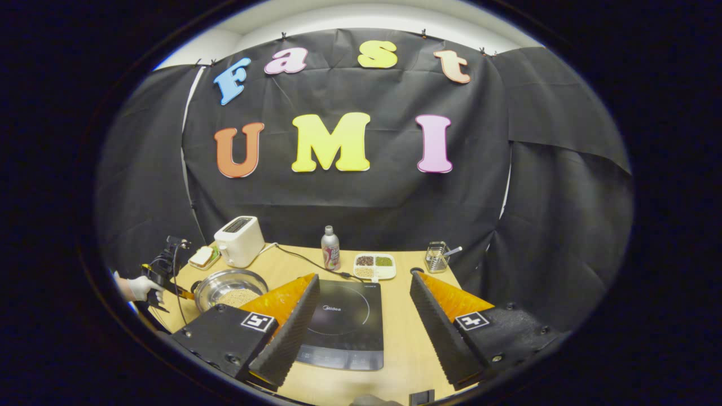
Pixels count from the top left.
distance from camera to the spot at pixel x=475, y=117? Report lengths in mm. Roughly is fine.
674 millimeters.
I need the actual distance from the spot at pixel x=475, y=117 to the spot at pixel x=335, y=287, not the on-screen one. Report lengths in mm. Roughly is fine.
1034 millimeters.
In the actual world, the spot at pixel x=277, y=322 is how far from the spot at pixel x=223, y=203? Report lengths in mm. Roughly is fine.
1103 millimeters.
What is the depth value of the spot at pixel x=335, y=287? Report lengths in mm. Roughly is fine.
510 millimeters.
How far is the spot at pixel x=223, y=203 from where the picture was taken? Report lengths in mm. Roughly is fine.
838 millimeters.
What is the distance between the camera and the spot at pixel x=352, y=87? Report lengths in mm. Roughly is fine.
688 millimeters.
